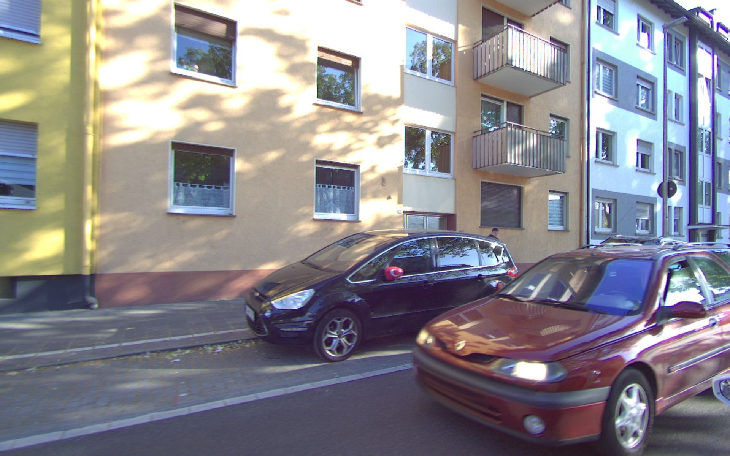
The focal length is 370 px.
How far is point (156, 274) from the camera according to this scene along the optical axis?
7.58 metres

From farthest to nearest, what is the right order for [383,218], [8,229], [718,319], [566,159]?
1. [566,159]
2. [383,218]
3. [8,229]
4. [718,319]

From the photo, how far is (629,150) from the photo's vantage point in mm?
17135

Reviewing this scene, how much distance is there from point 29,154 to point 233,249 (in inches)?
152

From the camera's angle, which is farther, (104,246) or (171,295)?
(171,295)

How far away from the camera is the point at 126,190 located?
24.0 ft

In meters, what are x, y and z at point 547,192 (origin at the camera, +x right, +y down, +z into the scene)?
(6.93, -1.43, 14.42)

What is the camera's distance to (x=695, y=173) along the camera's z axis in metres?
20.4

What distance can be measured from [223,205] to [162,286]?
6.72 feet

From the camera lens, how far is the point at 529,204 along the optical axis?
1356 cm

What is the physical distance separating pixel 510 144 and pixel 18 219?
11.4 meters

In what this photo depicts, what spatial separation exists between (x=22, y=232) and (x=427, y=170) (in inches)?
368

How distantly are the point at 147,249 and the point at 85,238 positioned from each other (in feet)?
3.31

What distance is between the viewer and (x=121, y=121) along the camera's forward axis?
24.0 ft

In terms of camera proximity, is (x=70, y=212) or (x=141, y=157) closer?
(x=70, y=212)

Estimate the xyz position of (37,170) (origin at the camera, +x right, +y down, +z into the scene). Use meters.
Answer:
(-5.77, -1.01, 6.54)

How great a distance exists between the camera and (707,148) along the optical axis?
69.2 feet

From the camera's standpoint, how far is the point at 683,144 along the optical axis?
20041 millimetres

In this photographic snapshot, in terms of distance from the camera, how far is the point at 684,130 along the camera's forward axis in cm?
2004

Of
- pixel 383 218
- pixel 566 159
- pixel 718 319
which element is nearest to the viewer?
pixel 718 319

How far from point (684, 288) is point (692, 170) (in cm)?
2167

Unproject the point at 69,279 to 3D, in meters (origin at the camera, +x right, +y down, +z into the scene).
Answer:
(-5.44, 0.86, 6.82)

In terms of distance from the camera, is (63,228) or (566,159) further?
(566,159)
